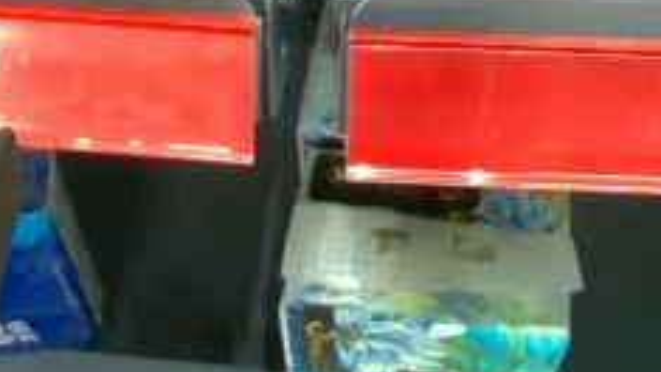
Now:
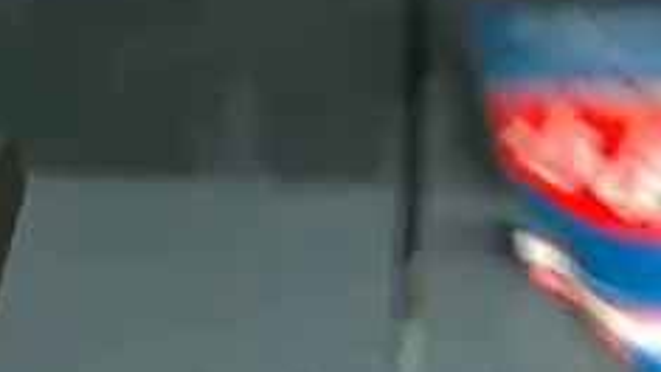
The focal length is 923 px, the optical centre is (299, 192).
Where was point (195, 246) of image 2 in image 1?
out of view
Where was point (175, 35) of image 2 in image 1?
out of view
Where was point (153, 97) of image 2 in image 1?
out of view
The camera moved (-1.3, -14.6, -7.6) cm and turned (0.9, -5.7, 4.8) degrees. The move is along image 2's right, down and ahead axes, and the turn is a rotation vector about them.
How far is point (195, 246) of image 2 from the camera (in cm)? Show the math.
Match in image 1: out of view, so can't triangulate
Depth ≈ 37.7 cm
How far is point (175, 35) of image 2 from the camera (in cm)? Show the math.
Match in image 1: out of view, so can't triangulate
Depth ≈ 44.9 cm
